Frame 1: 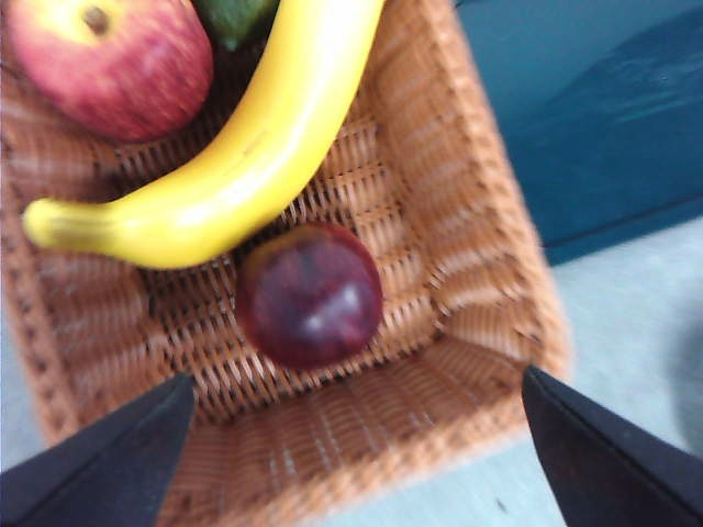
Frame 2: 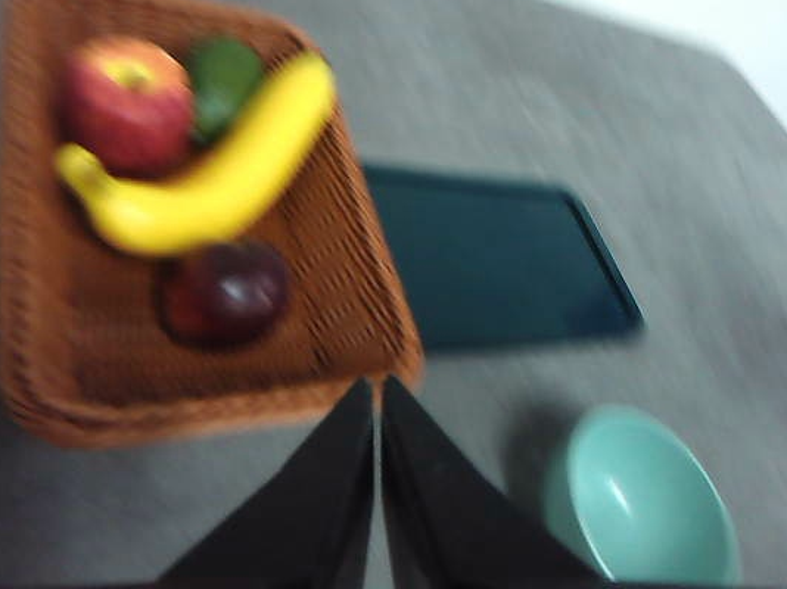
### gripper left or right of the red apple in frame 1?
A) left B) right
B

